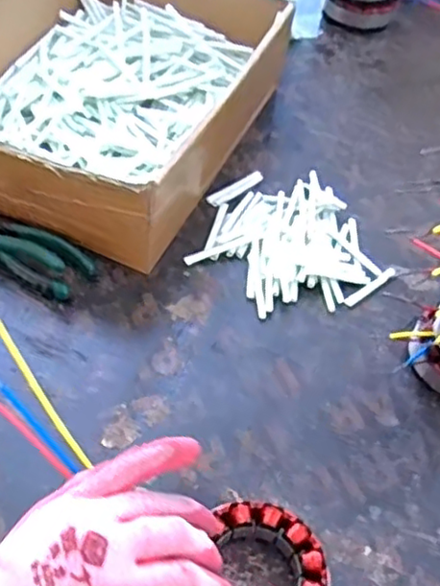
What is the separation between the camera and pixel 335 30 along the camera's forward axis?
2.665 ft

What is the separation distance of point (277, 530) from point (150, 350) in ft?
0.57

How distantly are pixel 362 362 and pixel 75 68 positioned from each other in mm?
404

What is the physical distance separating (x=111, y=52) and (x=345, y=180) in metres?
0.27

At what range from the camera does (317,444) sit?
0.46 m

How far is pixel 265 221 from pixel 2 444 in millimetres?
294

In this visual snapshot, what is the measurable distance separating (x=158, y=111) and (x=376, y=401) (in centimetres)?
35.8

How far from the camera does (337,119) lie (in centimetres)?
70.6

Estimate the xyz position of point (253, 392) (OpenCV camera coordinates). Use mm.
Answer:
(25, 76, 480)

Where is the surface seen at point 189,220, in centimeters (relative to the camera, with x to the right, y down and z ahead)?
(-2.8, -6.2, 58.9)

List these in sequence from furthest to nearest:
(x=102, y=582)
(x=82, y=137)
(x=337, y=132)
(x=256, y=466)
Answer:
(x=337, y=132) > (x=82, y=137) > (x=256, y=466) > (x=102, y=582)

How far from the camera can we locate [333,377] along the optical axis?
0.49 metres

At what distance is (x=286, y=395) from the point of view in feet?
1.58

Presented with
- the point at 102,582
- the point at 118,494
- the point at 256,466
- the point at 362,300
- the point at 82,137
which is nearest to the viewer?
the point at 102,582

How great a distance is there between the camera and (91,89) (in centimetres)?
64.8

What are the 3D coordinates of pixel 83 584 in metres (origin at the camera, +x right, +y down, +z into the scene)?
(-0.061, 0.129, 0.267)

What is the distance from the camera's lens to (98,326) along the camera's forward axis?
0.51 meters

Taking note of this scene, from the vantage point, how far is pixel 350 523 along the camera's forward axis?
0.41 meters

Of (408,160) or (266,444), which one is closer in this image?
(266,444)

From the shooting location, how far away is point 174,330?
506mm

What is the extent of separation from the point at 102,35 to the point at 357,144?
0.28 meters

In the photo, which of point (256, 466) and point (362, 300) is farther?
point (362, 300)

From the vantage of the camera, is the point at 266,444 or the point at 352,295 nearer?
the point at 266,444
